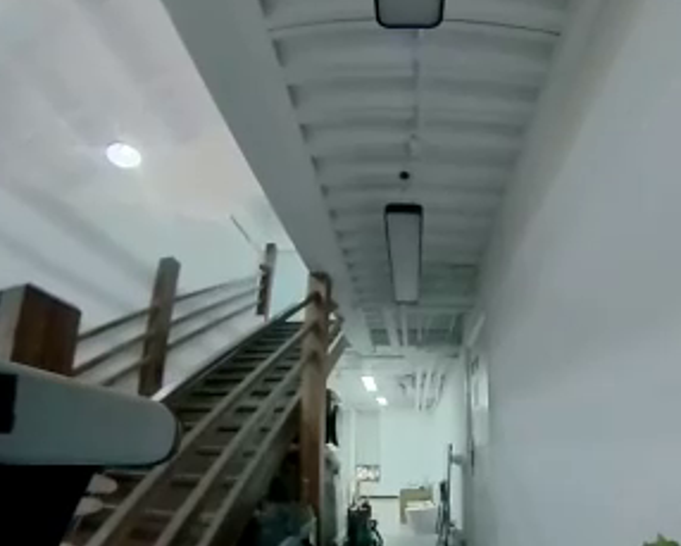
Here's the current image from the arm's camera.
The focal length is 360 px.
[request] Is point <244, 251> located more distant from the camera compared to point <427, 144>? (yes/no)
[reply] Yes.
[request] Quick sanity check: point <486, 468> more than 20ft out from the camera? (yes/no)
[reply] No.
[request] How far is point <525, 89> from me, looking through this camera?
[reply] 5.3ft.
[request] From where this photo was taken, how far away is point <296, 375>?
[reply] 7.6ft.
